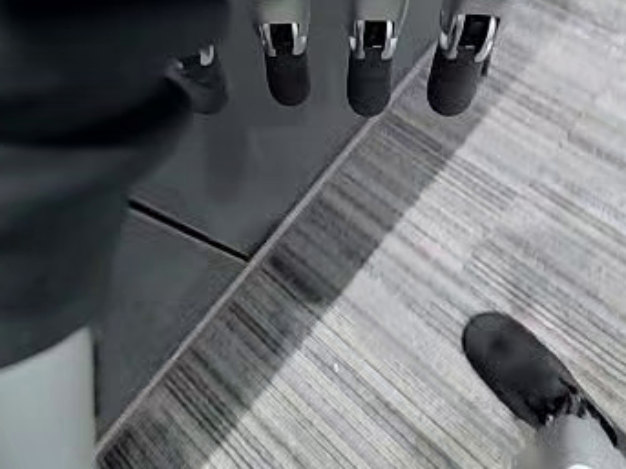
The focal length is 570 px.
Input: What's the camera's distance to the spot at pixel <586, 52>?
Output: Approximately 63.2 cm.
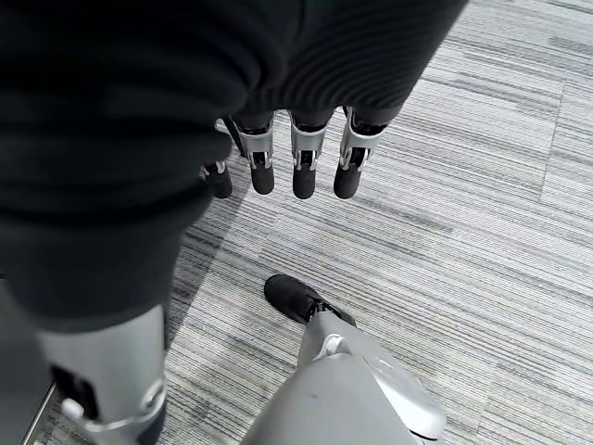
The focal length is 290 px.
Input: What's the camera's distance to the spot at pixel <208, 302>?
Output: Approximately 56.2 cm.
